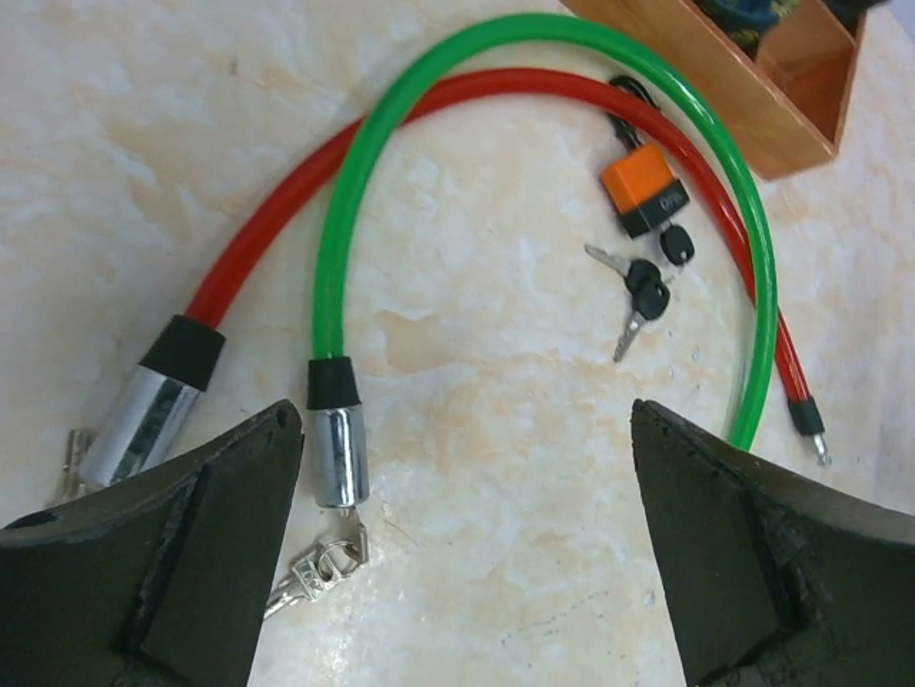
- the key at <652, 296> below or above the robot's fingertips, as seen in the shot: Above
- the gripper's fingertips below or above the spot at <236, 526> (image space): Above
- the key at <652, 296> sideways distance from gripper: Right by 10.4 cm
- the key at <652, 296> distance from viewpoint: 31.5 cm
